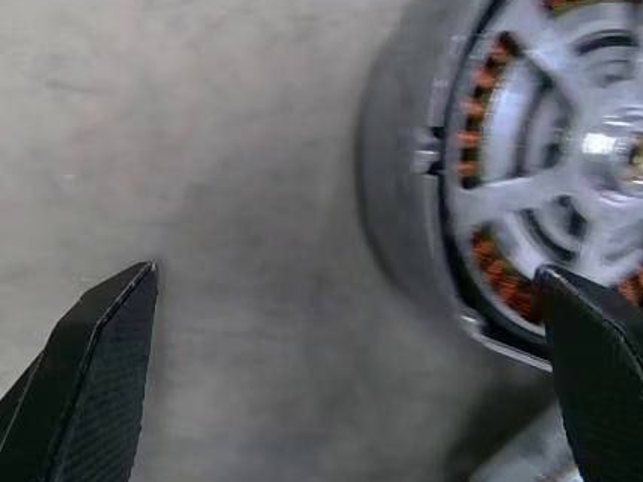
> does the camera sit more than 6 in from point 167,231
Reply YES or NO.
NO.
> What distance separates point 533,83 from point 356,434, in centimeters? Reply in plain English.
Measured in 3D, the distance from point 533,83 to point 356,434 is 7.8 cm.
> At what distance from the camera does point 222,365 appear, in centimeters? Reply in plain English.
Looking through the camera, point 222,365 is about 11.2 cm away.
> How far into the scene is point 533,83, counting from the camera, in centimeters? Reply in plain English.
Point 533,83 is at a depth of 10.9 cm.
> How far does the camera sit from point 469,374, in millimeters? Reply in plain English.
Point 469,374 lies at roughly 136 mm from the camera.
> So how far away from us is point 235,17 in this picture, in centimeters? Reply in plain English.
Point 235,17 lies at roughly 10.0 cm from the camera.
